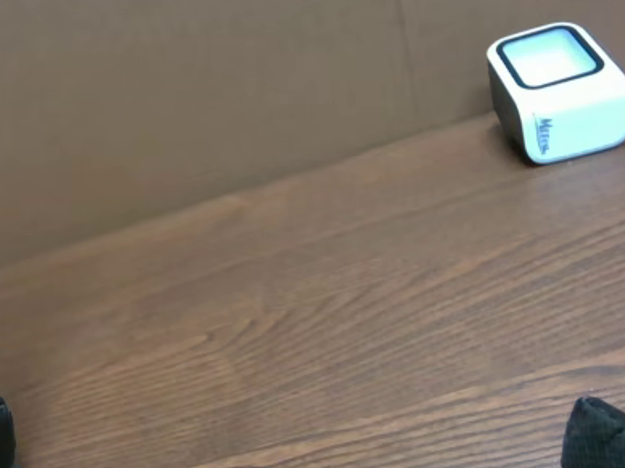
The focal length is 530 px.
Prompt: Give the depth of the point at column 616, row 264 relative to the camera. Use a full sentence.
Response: The distance between the lens and the point at column 616, row 264 is 0.349 metres.

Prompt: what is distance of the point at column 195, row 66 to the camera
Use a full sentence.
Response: Along the camera's viewing axis, the point at column 195, row 66 is 0.570 metres out.

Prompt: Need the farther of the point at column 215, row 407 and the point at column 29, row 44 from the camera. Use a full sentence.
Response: Ranking the point at column 215, row 407 and the point at column 29, row 44 by depth, the farther comes out as the point at column 29, row 44.

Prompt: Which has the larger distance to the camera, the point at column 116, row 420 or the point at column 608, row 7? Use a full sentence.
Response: Of the two, the point at column 116, row 420 and the point at column 608, row 7, the farther is the point at column 608, row 7.

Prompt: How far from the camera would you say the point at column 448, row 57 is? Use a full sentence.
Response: In this image, the depth of the point at column 448, row 57 is roughly 0.591 metres.

